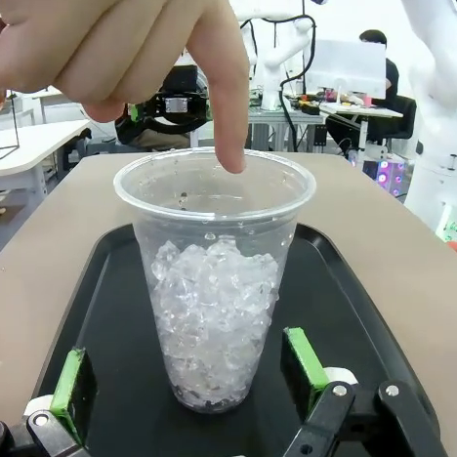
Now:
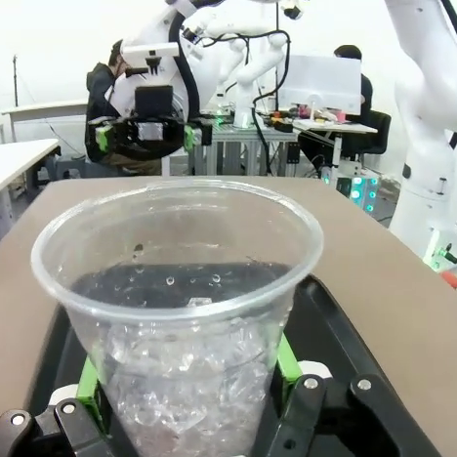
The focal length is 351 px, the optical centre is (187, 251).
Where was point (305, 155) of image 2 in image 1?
[332, 139]
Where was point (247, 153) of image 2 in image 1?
[275, 136]
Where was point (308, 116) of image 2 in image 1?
[334, 100]
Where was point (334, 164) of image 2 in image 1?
[360, 147]
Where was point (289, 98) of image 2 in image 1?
[316, 81]
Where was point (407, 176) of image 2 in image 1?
[420, 152]
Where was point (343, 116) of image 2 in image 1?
[369, 100]
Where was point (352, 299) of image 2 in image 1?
[357, 255]
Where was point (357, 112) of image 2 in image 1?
[383, 97]
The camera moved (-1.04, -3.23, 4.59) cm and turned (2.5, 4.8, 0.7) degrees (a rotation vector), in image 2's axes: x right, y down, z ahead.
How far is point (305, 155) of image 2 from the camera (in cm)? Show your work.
Match in image 1: (332, 139)
Lens distortion: too large to triangulate
Depth ≈ 270.2 cm
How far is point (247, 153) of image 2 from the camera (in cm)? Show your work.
Match in image 1: (275, 136)
Lens distortion: too large to triangulate
Depth ≈ 227.3 cm
